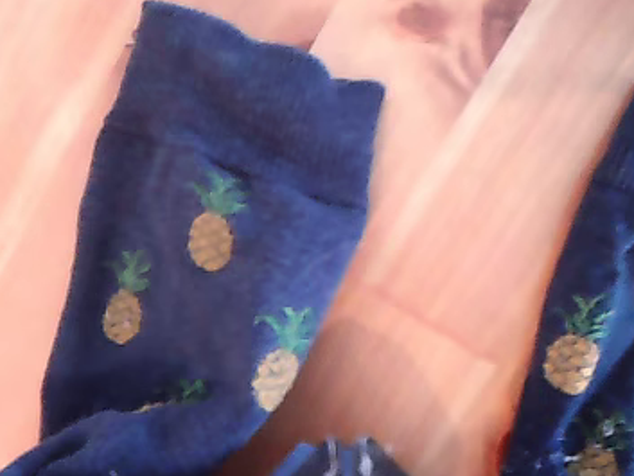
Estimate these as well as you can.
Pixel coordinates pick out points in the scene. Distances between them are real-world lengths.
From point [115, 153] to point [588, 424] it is 15.0 centimeters.
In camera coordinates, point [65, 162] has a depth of 23.9 centimeters.
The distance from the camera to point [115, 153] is 22.9 centimeters.
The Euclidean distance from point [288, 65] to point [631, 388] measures 12.8 centimeters.
